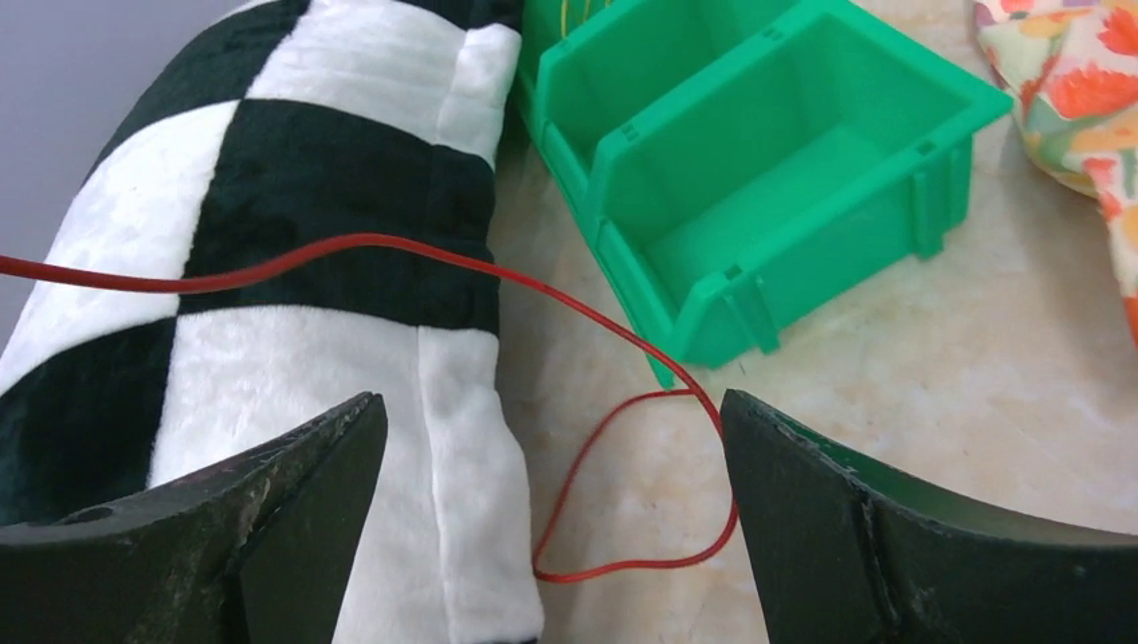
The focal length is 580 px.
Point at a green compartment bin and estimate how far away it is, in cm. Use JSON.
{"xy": [752, 128], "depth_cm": 33.0}
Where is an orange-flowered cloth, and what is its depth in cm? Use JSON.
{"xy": [1060, 43], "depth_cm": 27.6}
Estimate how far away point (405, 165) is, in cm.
33.7
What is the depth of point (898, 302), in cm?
28.4
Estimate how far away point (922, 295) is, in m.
0.280
